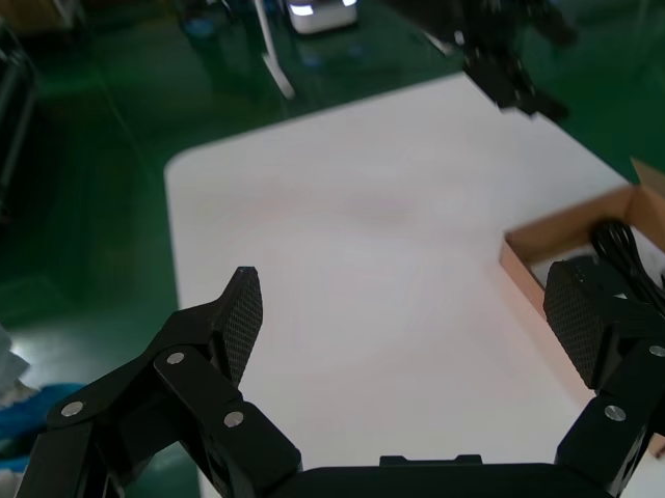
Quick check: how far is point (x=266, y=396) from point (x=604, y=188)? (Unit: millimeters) 533mm
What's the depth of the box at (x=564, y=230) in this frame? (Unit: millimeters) 529mm
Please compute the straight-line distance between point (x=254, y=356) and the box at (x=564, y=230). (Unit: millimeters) 394mm
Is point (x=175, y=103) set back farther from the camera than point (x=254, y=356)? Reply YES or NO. YES
